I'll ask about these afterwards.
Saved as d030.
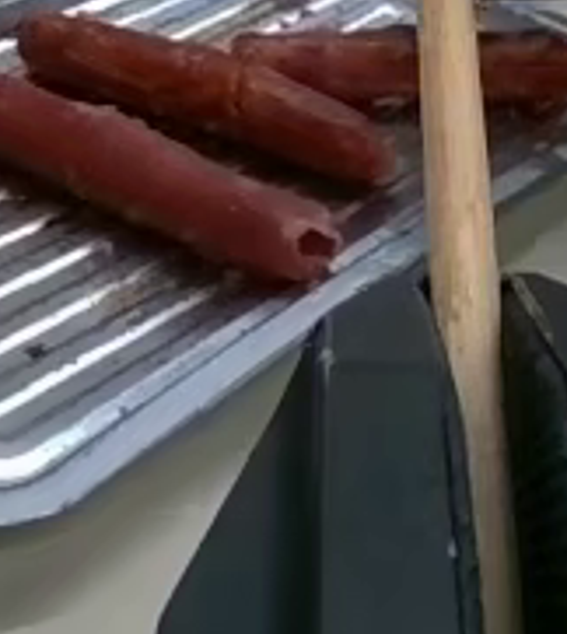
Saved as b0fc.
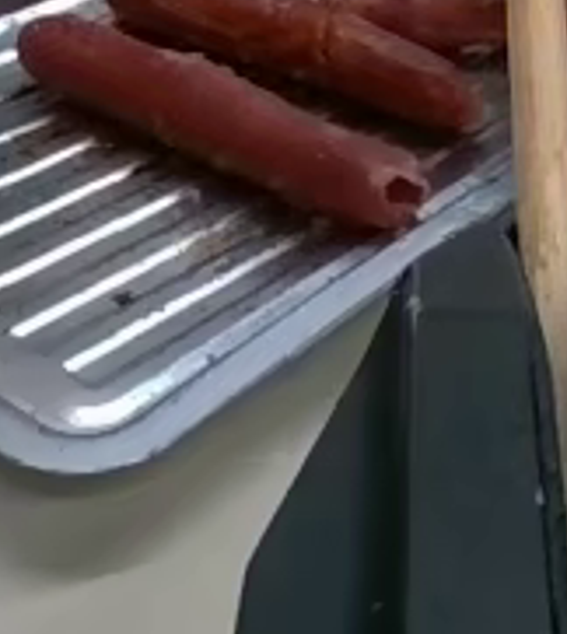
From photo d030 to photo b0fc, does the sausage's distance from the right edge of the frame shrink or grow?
shrink
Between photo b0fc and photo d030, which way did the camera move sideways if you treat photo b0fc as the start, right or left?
right
